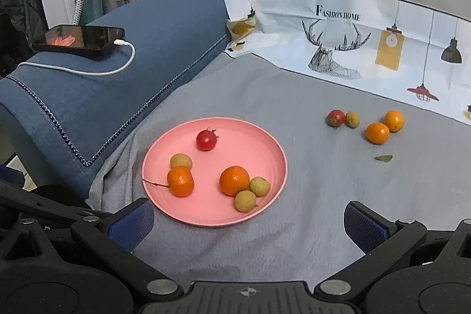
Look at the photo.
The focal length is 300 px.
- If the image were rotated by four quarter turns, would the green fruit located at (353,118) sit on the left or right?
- Right
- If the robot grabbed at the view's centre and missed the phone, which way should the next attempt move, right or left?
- Left
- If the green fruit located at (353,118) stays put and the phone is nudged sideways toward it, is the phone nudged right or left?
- Right
